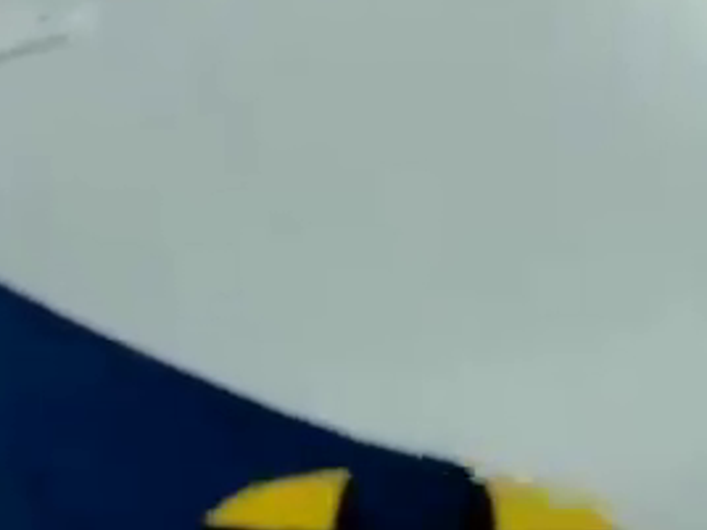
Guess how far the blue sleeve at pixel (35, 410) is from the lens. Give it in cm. 16.3cm.
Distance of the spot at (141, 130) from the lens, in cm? 24.7cm.
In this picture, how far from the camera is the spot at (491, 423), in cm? 14.6cm.
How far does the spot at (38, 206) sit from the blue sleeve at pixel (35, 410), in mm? 103mm.
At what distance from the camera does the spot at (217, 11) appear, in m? 0.312m.
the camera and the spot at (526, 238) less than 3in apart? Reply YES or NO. NO.
